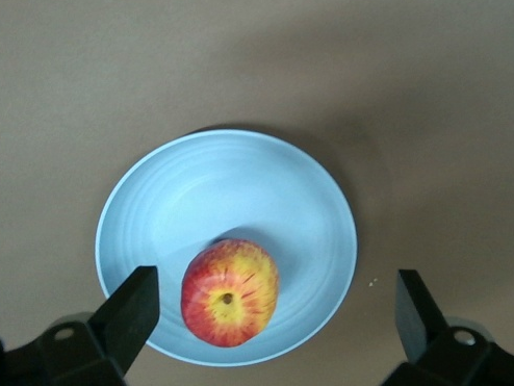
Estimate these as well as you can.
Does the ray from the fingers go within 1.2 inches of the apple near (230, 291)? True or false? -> False
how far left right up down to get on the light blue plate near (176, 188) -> Aiming the tool tip at the light blue plate near (176, 188) without moving forward requires 3.5 inches to the left and 0.4 inches up.
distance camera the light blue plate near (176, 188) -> The range from the camera to the light blue plate near (176, 188) is 12.4 inches.
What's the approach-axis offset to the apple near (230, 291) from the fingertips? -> The approach-axis offset between the TCP and the apple near (230, 291) is 4.3 inches.
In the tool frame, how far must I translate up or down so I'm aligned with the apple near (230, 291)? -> The TCP, moving up or down in the gripper's own frame to center on the apple near (230, 291), needs to go 2.0 inches down.
